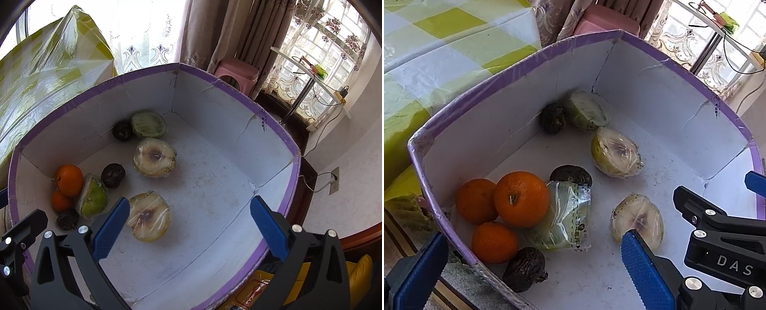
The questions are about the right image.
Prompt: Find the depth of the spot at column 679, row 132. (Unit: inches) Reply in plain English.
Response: The spot at column 679, row 132 appears at a camera distance of 13.4 inches.

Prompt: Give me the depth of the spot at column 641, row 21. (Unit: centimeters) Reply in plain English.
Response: Along the camera's viewing axis, the spot at column 641, row 21 is 128.2 centimeters out.

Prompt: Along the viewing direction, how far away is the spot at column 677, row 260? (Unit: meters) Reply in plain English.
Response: The spot at column 677, row 260 has a depth from the camera of 0.248 meters.

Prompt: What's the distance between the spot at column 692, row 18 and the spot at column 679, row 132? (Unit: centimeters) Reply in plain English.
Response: A straight line from the spot at column 692, row 18 to the spot at column 679, row 132 would be 151.3 centimeters long.

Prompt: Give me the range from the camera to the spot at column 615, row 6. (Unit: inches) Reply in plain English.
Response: Seen from the camera, the spot at column 615, row 6 lies at a depth of 49.9 inches.

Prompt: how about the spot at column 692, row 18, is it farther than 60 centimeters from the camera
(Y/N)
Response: Y

